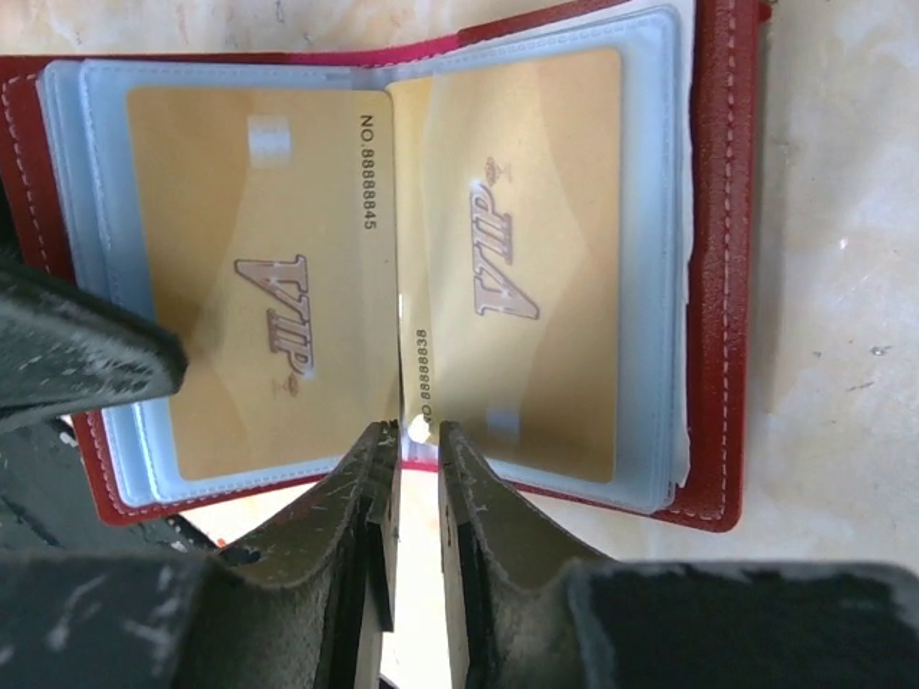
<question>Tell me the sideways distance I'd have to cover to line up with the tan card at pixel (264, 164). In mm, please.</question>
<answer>Left: 31 mm.</answer>
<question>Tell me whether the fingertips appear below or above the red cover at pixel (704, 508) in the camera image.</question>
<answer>Above.</answer>
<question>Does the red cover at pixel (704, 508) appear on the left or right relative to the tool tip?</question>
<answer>Right.</answer>
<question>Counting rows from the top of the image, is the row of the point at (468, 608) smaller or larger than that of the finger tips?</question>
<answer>Larger.</answer>
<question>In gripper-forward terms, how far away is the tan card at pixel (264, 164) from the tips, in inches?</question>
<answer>About 1.3 in.</answer>
